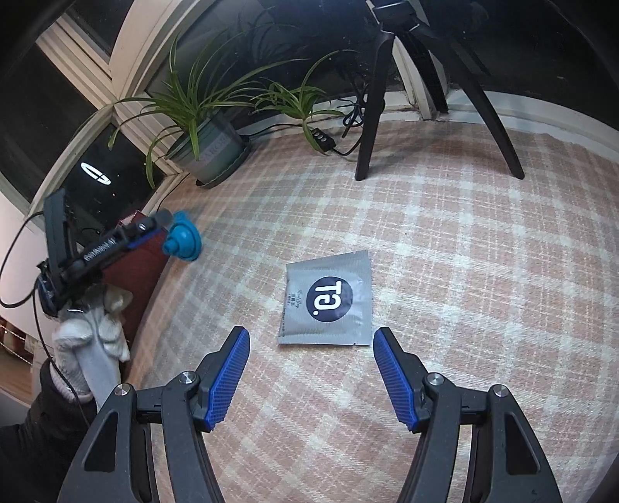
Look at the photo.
From the camera's viewpoint, the closer of the dark round logo at pixel (327, 300) and the dark red box at pixel (135, 267) is the dark round logo.
The real-world distance between the funnel at pixel (182, 242) and the dark red box at pixel (135, 267) is approximately 13.2 centimeters.
Between pixel (228, 291) and the funnel at pixel (182, 242), the one lying at greater depth is the funnel at pixel (182, 242).
Pixel (143, 353) is at a depth of 29.4 centimeters.
Of pixel (253, 250) and pixel (396, 358), the more remote from the camera is pixel (253, 250).
The z-distance from the camera to pixel (437, 268) is 15.8 centimeters.
